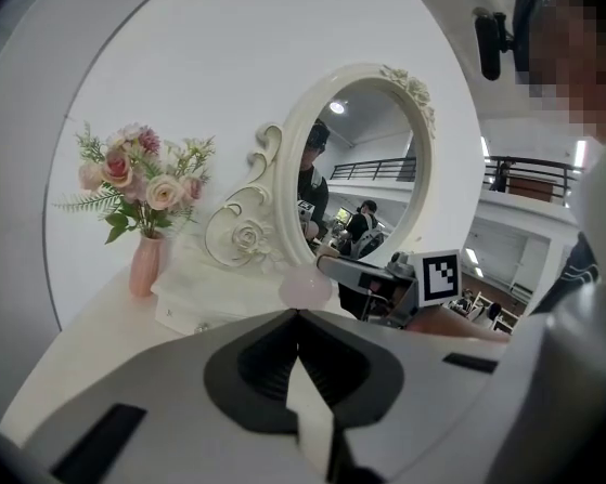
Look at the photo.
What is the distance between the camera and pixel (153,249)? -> Roughly 22.3 cm.
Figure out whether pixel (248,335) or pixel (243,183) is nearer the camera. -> Should be pixel (248,335).
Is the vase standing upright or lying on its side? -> The vase is standing upright.
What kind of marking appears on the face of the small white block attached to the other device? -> A black-and-white square fiducial pattern
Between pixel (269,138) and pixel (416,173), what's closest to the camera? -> Closer: pixel (269,138)
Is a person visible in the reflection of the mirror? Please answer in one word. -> Yes
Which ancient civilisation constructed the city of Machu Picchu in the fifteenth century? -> The Inca civilisation
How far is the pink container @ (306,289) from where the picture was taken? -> Depth: 24.3 cm.
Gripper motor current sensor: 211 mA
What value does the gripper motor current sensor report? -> The gripper motor current sensor reports 211 mA.
